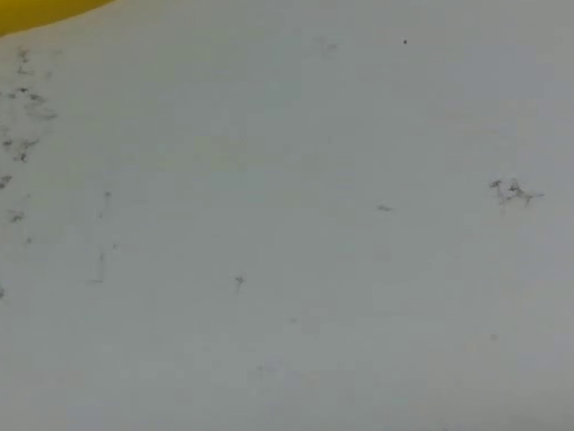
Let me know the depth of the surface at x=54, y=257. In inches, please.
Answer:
About 12 in from the camera.
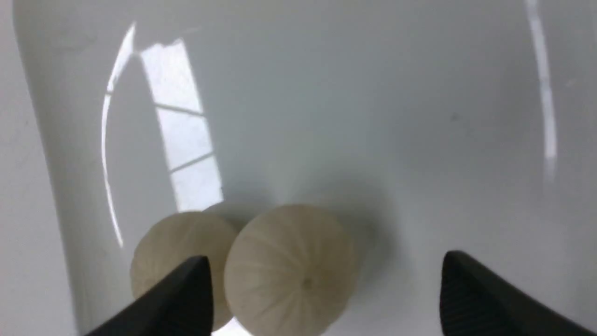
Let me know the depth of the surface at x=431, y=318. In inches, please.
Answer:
About 7 in from the camera.
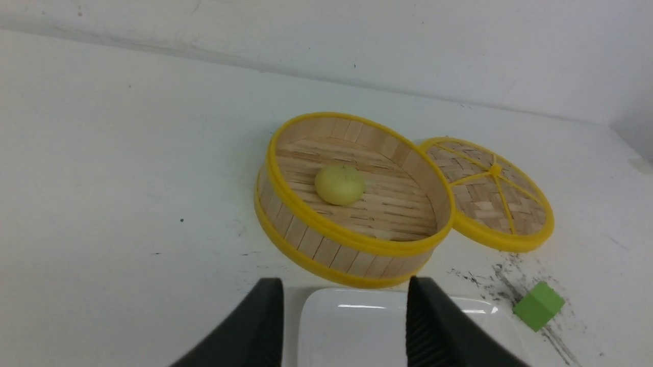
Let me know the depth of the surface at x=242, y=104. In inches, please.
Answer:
About 25 in from the camera.
